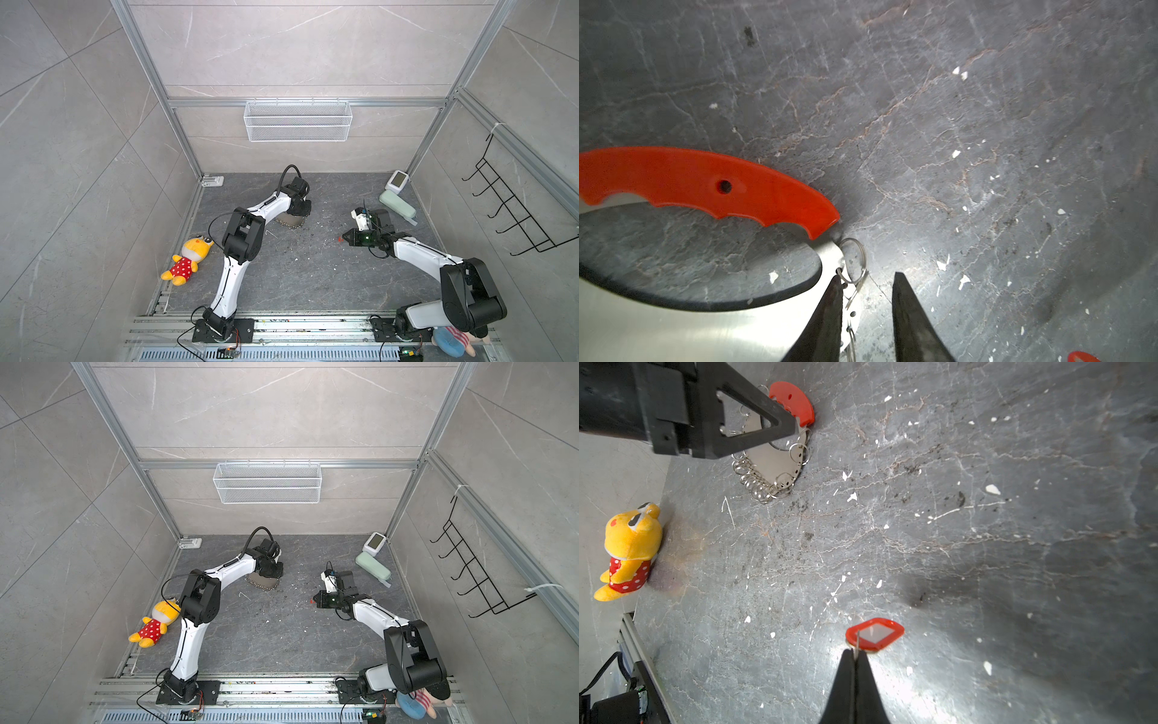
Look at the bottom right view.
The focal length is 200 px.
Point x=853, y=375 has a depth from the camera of 214 mm.
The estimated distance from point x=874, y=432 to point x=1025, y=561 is 153 mm.
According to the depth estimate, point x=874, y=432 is 190 mm from the camera.
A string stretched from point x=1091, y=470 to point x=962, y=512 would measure 65 mm.
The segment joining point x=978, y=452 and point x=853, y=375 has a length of 157 mm.
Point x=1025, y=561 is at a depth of 120 mm.
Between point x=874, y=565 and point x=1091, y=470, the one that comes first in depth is point x=1091, y=470.
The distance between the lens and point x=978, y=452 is 141 mm.
